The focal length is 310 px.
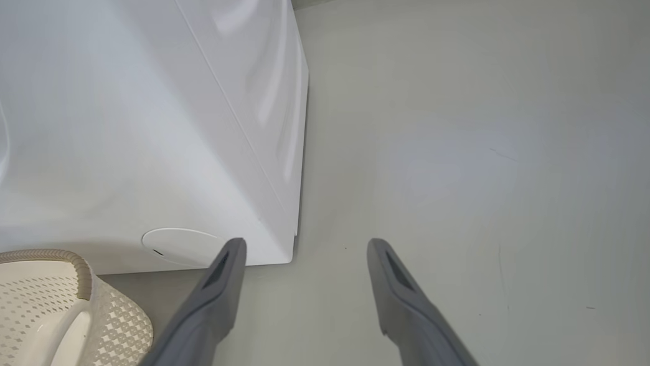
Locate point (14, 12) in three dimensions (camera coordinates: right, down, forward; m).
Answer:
(-0.143, -0.080, 0.124)

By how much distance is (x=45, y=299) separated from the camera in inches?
14.81

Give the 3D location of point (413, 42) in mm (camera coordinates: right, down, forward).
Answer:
(183, -290, 658)

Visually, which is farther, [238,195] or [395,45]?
[395,45]

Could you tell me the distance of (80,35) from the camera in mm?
136

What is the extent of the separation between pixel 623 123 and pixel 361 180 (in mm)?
349

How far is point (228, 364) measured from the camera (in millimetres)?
318

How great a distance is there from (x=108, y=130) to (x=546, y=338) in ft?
1.313

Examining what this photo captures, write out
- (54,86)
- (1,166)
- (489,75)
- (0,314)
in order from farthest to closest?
1. (489,75)
2. (0,314)
3. (1,166)
4. (54,86)

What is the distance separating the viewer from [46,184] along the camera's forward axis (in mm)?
228

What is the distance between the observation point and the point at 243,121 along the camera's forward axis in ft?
0.865

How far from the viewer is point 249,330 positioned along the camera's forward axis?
338mm

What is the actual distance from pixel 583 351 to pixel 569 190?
184 millimetres

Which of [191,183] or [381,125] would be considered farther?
[381,125]

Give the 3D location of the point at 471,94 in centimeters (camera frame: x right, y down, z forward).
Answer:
(23.5, -14.3, 51.9)

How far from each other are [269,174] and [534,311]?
29.4 cm

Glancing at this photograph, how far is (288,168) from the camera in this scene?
0.391 meters

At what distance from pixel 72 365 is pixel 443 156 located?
0.488 m

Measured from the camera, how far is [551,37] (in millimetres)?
574

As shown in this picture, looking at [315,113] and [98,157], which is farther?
[315,113]

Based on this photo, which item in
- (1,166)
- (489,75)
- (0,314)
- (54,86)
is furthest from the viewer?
(489,75)

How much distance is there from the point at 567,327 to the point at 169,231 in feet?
1.282

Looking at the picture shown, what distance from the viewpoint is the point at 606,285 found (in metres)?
0.305
